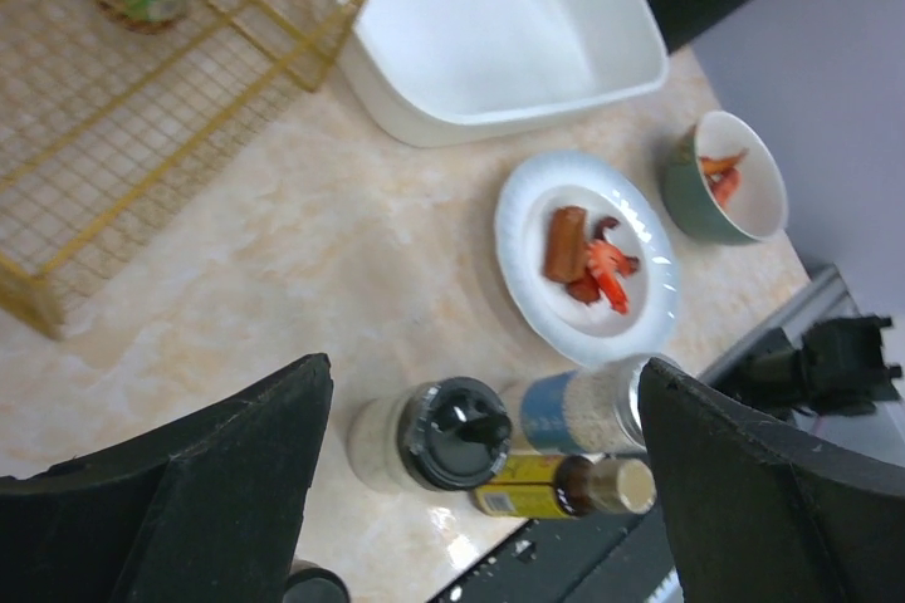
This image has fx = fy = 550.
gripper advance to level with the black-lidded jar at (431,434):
4.9 cm
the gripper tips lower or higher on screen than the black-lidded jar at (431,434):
higher
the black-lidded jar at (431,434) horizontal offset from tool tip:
2.5 cm left
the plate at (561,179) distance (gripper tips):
38.6 cm
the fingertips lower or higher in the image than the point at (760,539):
higher
